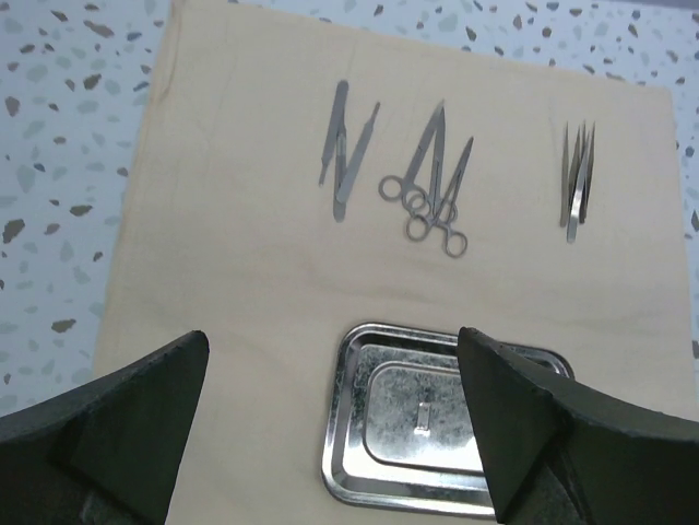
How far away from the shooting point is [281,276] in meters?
0.411

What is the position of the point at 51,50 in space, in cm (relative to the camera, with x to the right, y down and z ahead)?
(-30.4, -21.4, 42.0)

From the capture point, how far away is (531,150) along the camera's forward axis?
486 millimetres

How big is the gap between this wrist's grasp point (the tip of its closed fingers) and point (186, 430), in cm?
5.4

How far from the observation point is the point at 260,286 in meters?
0.406

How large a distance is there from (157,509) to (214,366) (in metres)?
0.289

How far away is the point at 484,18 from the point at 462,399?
44.9 centimetres

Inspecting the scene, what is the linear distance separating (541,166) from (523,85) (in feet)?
0.338

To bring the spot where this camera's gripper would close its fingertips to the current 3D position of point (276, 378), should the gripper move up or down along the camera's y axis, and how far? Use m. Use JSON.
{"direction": "down", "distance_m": 0.079}

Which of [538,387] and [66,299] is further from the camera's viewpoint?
[66,299]

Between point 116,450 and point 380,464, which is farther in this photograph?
point 380,464

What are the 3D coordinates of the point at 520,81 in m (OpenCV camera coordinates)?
(0.195, -0.220, 0.503)

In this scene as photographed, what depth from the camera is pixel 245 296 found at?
0.402m

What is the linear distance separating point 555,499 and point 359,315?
337 millimetres

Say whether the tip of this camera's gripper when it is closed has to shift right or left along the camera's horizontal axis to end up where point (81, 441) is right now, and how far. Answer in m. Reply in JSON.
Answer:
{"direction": "left", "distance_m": 0.043}

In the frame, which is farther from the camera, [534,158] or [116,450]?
[534,158]

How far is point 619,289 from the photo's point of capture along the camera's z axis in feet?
1.542

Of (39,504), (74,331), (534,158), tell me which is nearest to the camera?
(39,504)

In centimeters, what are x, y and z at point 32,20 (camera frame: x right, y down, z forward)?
(-32.5, -24.6, 42.4)

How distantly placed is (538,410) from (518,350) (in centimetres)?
37.3

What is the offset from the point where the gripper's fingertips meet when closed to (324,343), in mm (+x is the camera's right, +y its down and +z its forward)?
(-22, 49, 257)

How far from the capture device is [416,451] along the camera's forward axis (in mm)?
398

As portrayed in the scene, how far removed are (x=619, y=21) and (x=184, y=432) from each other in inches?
27.14

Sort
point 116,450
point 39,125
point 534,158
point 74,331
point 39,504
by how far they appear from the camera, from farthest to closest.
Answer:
point 534,158, point 39,125, point 74,331, point 116,450, point 39,504

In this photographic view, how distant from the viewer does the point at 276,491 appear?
37.3 cm

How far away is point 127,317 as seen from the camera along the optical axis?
1.252 ft

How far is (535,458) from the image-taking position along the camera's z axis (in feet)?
0.291
